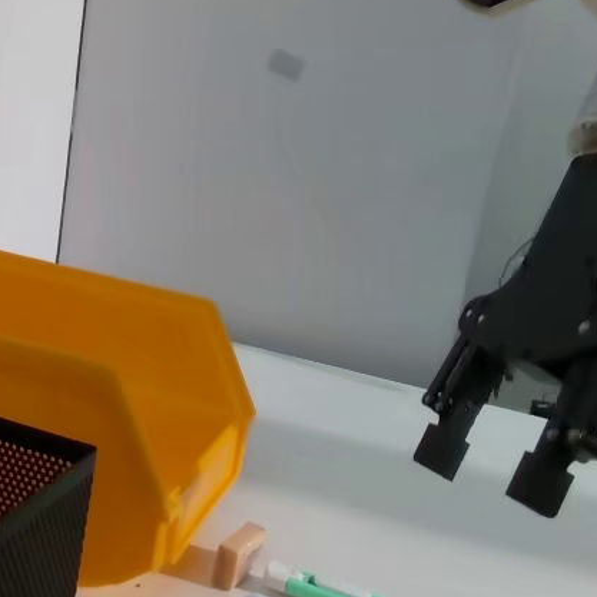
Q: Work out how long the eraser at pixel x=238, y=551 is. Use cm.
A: roughly 3.7 cm
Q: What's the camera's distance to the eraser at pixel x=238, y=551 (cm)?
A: roughly 42.8 cm
